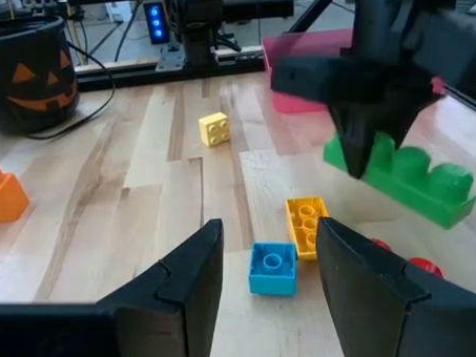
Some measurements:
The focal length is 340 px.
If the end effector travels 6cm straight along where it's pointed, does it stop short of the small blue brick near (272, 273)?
yes
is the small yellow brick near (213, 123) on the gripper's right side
no
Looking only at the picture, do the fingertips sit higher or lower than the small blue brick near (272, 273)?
In the picture, the fingertips appear higher than the small blue brick near (272, 273).
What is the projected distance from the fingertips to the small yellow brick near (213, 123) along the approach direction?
Along where the gripper points, the separation between its tips and the small yellow brick near (213, 123) is 314mm.
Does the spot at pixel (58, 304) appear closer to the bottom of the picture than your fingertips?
Yes.
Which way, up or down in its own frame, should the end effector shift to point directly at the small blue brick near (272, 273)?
In the gripper's own frame, pointing straight at the small blue brick near (272, 273) requires the gripper to move down.
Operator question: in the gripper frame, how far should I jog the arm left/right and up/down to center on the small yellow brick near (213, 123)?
To line the gripper up with the small yellow brick near (213, 123) in its own frame, it should move 45mm to the left and 30mm down.
